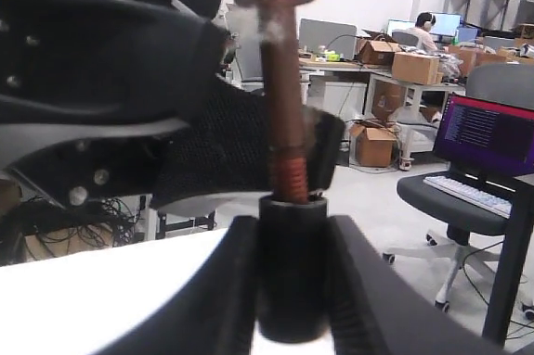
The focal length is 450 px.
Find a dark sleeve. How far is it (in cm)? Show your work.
Location: (292, 268)
Endpoints: (292, 204), (292, 343)
Size in the image = 343 - 204 = 139 px
Real size ~ 3.2 cm
Depth = focal length * real size / size in the image = 450 * 3.2 / 139 = 10.4 cm
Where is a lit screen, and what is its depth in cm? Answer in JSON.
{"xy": [490, 140], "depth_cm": 186.9}
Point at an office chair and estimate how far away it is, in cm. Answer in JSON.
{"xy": [449, 205], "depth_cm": 172.7}
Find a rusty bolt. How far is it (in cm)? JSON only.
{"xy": [278, 79], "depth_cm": 10.6}
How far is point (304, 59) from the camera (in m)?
3.40
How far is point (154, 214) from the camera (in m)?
1.91
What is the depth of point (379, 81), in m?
3.58
